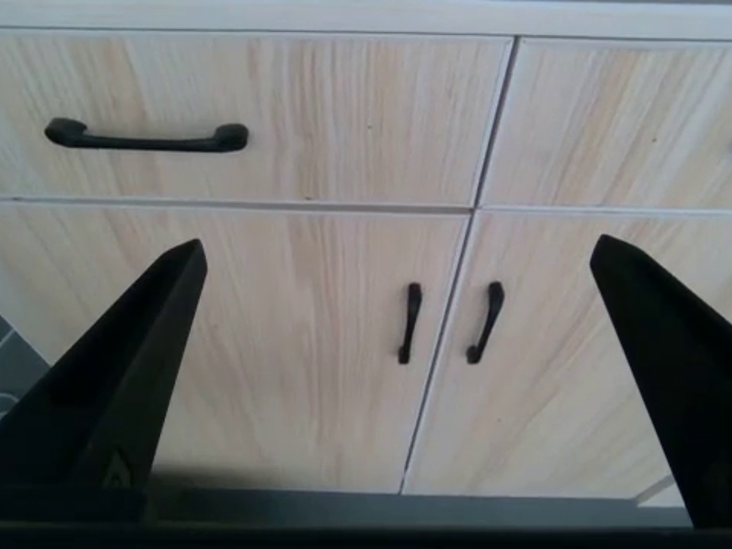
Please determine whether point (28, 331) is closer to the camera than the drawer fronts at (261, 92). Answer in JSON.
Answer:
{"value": false}
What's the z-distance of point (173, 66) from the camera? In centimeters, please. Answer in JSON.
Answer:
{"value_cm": 29.2}
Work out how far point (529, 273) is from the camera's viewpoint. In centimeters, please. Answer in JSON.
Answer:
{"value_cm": 47.8}
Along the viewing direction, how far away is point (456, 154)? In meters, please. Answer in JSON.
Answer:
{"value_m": 0.354}
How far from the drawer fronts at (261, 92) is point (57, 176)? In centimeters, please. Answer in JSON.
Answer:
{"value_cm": 17.4}
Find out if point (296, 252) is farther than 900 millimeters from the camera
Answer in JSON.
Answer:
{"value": false}
